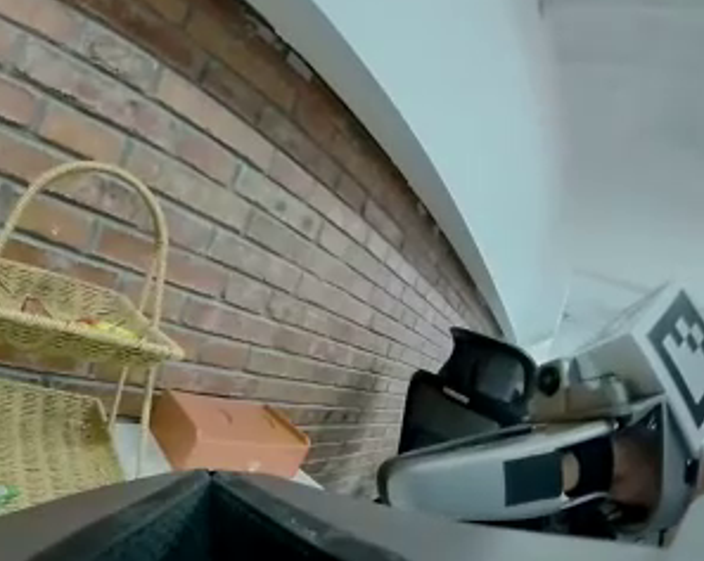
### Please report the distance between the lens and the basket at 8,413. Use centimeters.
26.9 cm

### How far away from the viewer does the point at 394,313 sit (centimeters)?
114.2 cm

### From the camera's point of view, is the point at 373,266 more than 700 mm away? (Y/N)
Y

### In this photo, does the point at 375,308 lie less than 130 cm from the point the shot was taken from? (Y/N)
Y

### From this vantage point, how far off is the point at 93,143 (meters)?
0.347 m

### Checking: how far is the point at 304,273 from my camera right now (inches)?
29.3 in

